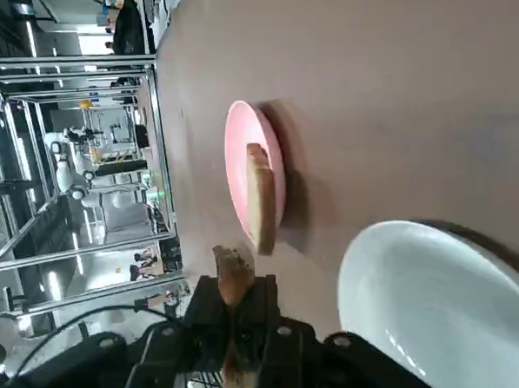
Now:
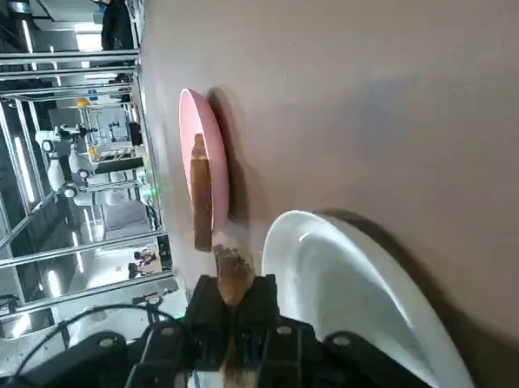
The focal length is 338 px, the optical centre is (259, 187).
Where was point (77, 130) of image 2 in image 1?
[84, 132]
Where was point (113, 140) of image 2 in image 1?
[114, 141]
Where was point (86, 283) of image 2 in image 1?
[85, 284]
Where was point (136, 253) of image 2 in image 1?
[137, 255]
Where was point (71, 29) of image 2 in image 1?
[74, 30]
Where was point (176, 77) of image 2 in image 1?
[211, 86]
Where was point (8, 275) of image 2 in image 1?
[9, 277]
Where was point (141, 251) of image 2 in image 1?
[141, 253]
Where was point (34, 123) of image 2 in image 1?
[39, 124]
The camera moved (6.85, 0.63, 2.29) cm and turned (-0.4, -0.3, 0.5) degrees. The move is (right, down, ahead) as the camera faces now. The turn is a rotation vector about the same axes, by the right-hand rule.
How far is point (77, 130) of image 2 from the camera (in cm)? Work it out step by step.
Same point in image 1: (84, 132)
Lens distortion: small
Corrected for the turn = (84, 132) rotated by (0.4, 0.3, -0.5) degrees = (86, 131)
Shift in x = 86 - 77 = 9 px, too small to triangulate
Depth by eye: about 314.8 cm
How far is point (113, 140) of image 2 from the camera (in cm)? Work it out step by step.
Same point in image 1: (114, 141)
Lens distortion: small
Corrected for the turn = (114, 141) rotated by (0.4, 0.3, -0.5) degrees = (116, 140)
Shift in x = 116 - 113 = 3 px, too small to triangulate
Depth by eye: about 594.8 cm
